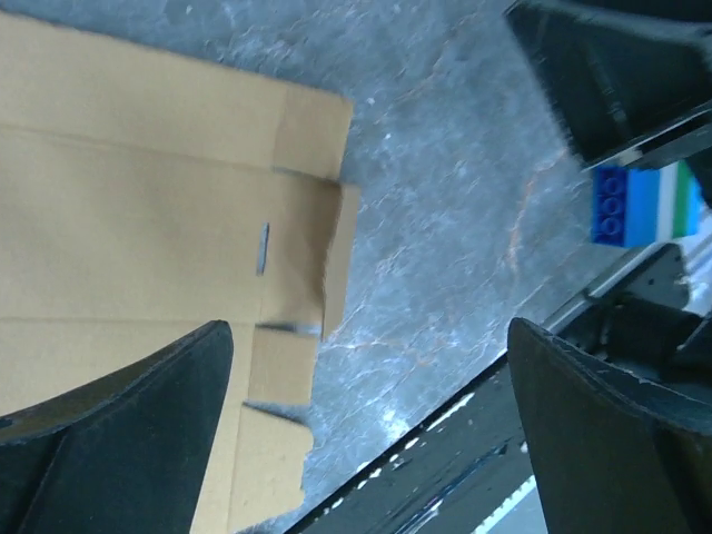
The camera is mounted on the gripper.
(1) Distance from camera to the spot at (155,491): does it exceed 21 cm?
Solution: No.
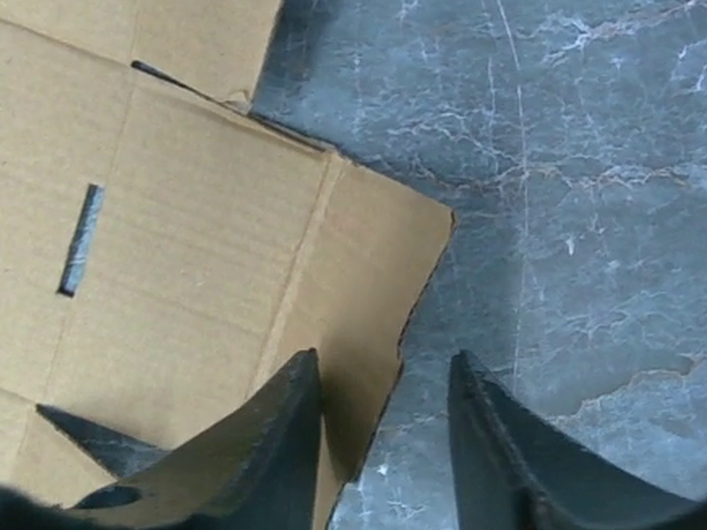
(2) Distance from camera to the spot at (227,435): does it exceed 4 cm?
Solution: Yes.
